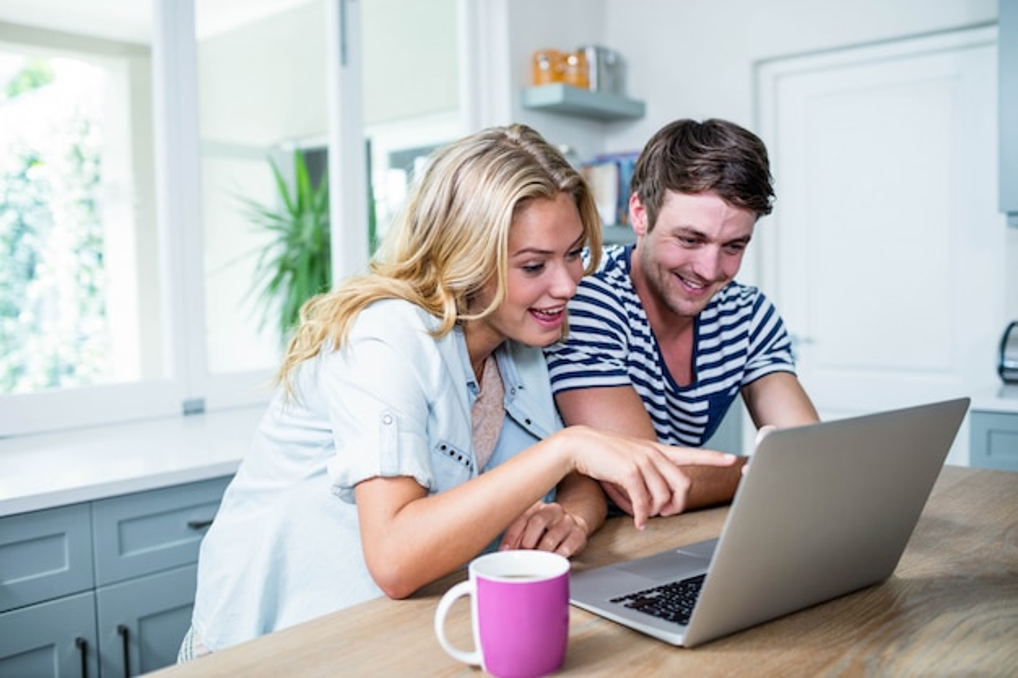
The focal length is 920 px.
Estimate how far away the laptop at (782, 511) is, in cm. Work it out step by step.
Endpoints: (571, 591), (946, 461)
True size ~ 35.9 cm
Size in pixels = sqrt((946 - 571)**2 + (591 - 461)**2) = 397 px
Depth = focal length * true size / size in pixels = 920 * 35.9 / 397 = 83.2 cm
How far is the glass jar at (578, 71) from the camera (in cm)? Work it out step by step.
Endpoints: (578, 49), (578, 87)
True size ~ 15.5 cm
Size in pixels = 87 - 49 = 38 px
Depth = focal length * true size / size in pixels = 920 * 15.5 / 38 = 375.3 cm
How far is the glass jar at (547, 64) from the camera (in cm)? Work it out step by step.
Endpoints: (547, 48), (547, 84)
True size ~ 14.1 cm
Size in pixels = 84 - 48 = 36 px
Depth = focal length * true size / size in pixels = 920 * 14.1 / 36 = 360.3 cm
